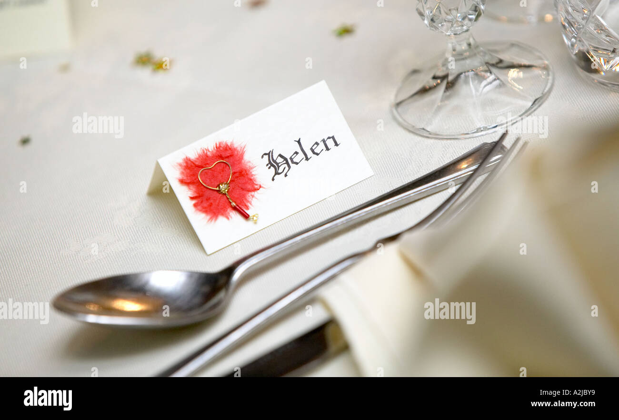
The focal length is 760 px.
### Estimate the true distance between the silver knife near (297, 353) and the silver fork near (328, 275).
0.032 metres or so.

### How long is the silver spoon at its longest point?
Roughly 0.171 metres.

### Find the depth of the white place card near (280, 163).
0.322 metres from the camera.

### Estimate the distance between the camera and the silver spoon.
I'd estimate 0.284 metres.

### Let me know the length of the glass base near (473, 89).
Roughly 0.074 metres at its longest.

